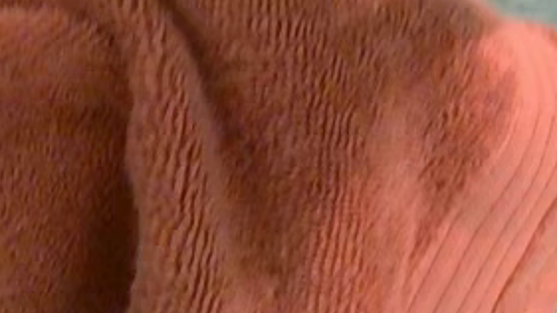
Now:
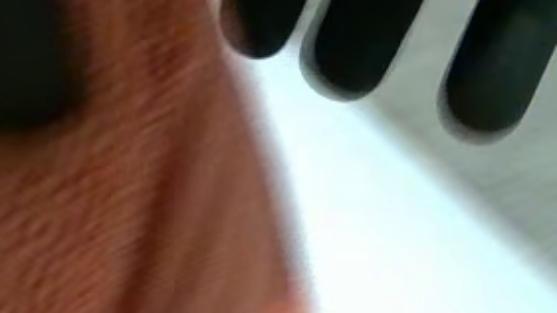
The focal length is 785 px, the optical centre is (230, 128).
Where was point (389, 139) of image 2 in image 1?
out of view
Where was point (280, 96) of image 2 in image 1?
hidden
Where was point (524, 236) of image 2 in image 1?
out of view
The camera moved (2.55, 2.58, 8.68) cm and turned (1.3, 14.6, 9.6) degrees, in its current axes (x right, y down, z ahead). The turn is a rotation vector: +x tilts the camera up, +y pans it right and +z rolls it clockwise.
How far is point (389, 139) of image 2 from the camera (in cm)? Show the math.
Same point in image 1: out of view, so can't triangulate
Depth ≈ 58.1 cm
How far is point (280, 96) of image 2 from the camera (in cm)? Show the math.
Same point in image 1: hidden, so can't triangulate
Depth ≈ 49.2 cm
